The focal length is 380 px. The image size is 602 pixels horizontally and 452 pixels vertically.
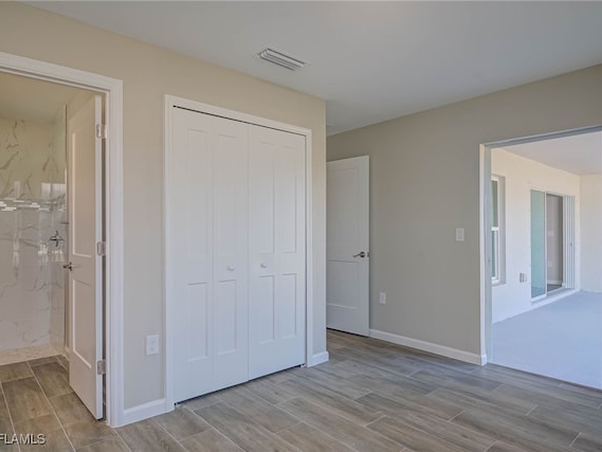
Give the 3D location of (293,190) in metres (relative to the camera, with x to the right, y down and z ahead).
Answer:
(-0.06, -0.32, 3.31)

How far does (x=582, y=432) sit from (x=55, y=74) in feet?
12.2

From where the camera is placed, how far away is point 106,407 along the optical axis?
2415 mm

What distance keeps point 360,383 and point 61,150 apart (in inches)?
139

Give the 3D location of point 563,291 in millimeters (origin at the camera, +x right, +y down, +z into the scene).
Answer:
(5092, 1272, 7200)

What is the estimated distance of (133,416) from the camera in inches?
94.5

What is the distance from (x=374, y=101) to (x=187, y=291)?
93.8 inches

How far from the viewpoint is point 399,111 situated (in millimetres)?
3876

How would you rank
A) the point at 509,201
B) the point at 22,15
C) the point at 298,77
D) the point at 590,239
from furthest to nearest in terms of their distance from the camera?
the point at 590,239 → the point at 509,201 → the point at 298,77 → the point at 22,15

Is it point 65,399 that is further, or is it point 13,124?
point 13,124

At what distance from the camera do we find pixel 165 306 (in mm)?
2547

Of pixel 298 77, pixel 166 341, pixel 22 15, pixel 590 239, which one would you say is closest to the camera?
pixel 22 15

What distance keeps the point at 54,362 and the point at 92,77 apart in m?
2.66

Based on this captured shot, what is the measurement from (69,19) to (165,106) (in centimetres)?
67

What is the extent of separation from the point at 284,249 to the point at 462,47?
200cm

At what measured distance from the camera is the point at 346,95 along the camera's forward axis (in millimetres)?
3425

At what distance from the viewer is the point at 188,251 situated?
2.67m

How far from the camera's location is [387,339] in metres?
4.13

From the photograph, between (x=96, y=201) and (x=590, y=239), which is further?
(x=590, y=239)

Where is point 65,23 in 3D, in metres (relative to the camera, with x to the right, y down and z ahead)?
(-1.34, -1.15, 2.19)

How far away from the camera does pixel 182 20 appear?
87.7 inches

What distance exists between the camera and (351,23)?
2233mm
